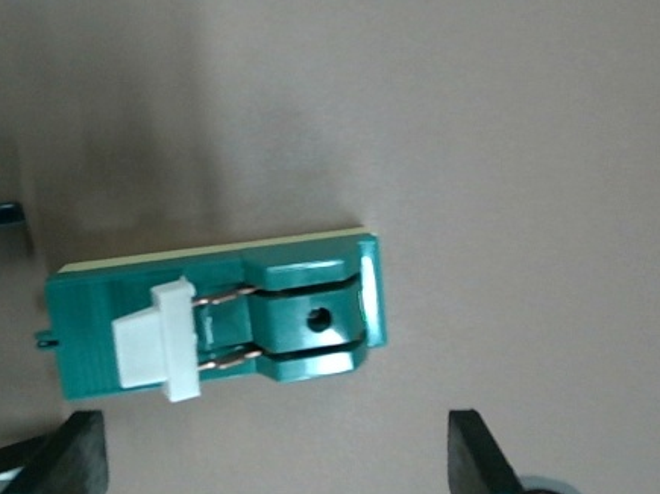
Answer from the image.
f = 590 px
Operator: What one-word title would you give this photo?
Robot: Switch
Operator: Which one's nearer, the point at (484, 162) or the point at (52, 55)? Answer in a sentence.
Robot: That would be the point at (52, 55).
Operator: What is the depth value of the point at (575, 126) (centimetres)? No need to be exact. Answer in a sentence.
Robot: It's about 26cm away.
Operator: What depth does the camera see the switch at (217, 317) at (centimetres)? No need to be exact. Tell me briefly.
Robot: Somewhere near 21cm.
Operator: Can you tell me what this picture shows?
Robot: A green device with a white handle and copper-coloured metal strips lies on a plain greyish-brown surface, with dark gripper fingers at the bottom edge.
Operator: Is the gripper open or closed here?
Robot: The gripper is open.
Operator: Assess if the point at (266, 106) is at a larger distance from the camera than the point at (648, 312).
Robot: no
